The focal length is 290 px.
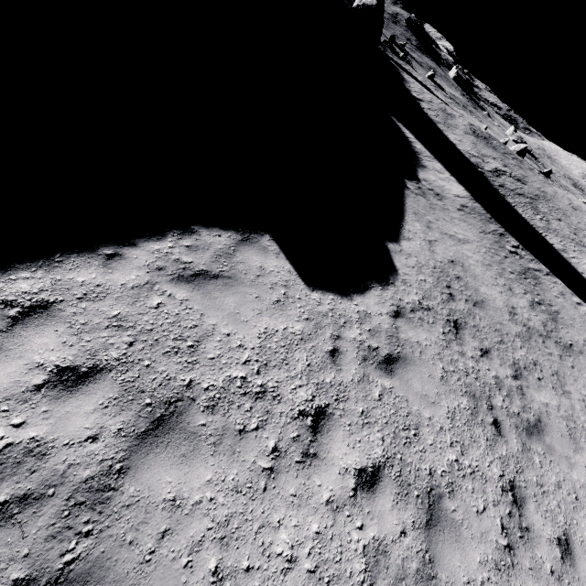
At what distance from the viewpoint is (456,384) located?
664 cm

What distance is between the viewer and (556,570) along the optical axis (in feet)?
15.4

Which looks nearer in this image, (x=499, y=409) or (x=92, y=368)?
(x=92, y=368)

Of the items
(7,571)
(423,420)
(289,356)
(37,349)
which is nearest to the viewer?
(7,571)

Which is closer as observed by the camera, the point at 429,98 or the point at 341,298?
the point at 341,298

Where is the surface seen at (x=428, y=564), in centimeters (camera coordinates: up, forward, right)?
(-360, 388, 179)

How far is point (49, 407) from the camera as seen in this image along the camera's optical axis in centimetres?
317

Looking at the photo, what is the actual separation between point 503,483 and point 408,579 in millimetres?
2940

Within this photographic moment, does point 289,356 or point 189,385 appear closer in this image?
point 189,385

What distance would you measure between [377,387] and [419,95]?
2985cm

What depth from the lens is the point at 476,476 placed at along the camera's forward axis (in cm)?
520

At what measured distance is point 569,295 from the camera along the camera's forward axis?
46.5 feet

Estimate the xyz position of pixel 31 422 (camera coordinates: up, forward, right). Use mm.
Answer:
(-1342, 3035, -2708)

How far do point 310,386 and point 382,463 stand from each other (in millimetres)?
1563

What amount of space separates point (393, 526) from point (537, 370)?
25.4 ft

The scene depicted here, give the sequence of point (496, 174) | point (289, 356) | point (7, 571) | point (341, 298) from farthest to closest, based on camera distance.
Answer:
point (496, 174) > point (341, 298) > point (289, 356) > point (7, 571)

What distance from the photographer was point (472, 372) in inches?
286

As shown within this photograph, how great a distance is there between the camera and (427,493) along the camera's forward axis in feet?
14.9

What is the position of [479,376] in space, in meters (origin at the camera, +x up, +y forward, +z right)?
(-2.07, 7.25, 4.61)

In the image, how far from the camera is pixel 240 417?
13.1ft

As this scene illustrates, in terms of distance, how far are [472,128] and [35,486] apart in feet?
117

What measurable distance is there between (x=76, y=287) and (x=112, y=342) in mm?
1010

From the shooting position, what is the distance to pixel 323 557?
11.2 feet
